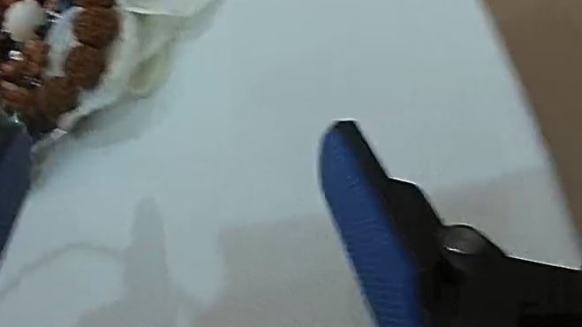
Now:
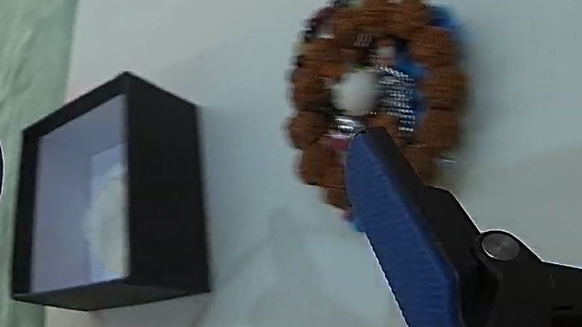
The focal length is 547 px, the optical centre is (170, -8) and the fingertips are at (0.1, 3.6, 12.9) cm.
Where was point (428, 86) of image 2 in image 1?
[77, 22]
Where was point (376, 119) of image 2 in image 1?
[29, 46]
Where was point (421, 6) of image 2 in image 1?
out of view
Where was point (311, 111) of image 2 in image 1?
out of view
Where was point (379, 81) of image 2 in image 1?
[41, 13]
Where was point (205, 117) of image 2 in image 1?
out of view
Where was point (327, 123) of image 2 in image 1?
out of view
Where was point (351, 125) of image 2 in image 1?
[17, 50]
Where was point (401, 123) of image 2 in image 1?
[48, 52]
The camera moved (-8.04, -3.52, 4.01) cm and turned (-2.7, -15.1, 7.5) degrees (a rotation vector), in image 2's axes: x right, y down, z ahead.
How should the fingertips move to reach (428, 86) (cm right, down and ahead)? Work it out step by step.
Same point in image 1: (77, 22)
Lens distortion: too large to triangulate
Depth by eye ≈ 19.7 cm
Right of the camera ≈ 10.2 cm
Down from the camera ≈ 3.7 cm
From the fingertips = (right, down, depth) - fingertips = (10.2, 3.7, 19.7) - (0.1, 3.6, 12.9) = (10.1, 0.1, 6.8) cm
If I closed now, would that point be between the fingertips? no
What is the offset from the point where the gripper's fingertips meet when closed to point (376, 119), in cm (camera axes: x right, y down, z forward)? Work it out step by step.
Same point in image 1: (29, 46)
Lens distortion: too large to triangulate
Depth by eye ≈ 21.0 cm
Right of the camera ≈ 8.5 cm
Down from the camera ≈ 5.2 cm
From the fingertips = (right, down, depth) - fingertips = (8.5, 5.2, 21.0) - (0.1, 3.6, 12.9) = (8.4, 1.6, 8.1) cm
If I closed now, would that point be between the fingertips? no
